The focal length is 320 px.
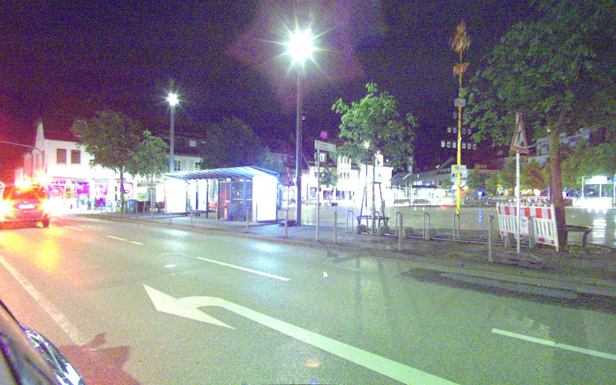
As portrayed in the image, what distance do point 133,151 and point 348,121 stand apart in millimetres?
21591

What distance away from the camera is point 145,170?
23.2m

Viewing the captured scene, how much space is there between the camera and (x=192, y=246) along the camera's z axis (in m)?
9.13

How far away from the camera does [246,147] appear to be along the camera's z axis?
1330 inches

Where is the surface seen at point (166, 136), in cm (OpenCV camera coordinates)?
(-1687, -663, 3952)

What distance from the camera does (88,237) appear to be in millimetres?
11154

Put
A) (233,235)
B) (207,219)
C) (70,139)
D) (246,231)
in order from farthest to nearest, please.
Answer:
(70,139) → (207,219) → (246,231) → (233,235)

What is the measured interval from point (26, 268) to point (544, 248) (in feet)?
37.9

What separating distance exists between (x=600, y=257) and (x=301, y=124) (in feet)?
34.9

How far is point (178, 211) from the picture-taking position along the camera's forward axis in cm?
2034

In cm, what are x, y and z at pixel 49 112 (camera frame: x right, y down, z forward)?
(-2736, -832, 3455)

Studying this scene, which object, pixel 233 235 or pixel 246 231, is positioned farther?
pixel 246 231

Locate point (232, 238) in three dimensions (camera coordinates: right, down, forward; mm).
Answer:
(-2447, 1573, 11077)

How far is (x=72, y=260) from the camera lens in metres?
7.21

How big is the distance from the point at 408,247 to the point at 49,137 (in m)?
37.8

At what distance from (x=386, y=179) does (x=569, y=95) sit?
58.6 metres

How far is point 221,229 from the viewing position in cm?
1323

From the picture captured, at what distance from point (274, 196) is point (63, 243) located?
8115mm

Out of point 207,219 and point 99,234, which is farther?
point 207,219

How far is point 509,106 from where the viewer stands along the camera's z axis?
28.0ft

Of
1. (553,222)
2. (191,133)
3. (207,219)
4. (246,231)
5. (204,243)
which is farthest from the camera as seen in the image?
(191,133)

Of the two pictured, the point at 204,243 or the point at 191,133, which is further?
the point at 191,133

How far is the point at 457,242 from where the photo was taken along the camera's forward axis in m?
9.00
